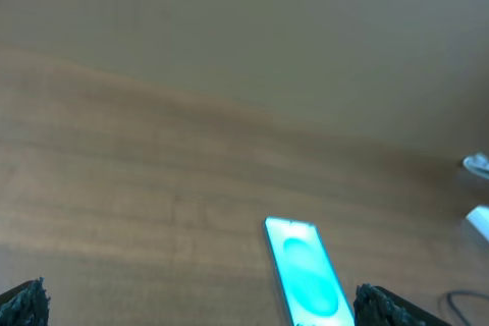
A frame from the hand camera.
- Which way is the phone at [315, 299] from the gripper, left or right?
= right
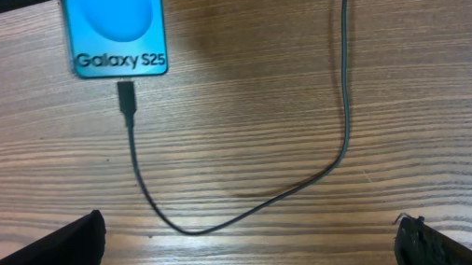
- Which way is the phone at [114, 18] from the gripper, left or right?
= left
